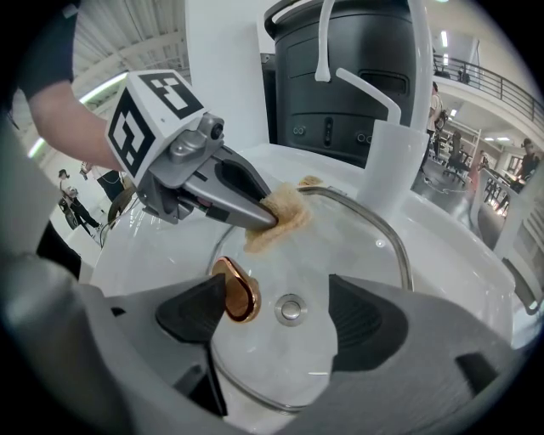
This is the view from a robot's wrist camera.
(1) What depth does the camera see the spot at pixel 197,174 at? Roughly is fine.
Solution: Approx. 10 centimeters
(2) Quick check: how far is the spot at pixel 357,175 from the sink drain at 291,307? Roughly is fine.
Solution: Approx. 28 centimeters
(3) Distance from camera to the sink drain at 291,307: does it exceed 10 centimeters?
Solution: Yes
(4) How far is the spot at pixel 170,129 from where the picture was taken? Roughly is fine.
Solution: Approx. 6 centimeters
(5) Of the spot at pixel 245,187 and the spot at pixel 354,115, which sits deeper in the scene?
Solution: The spot at pixel 354,115
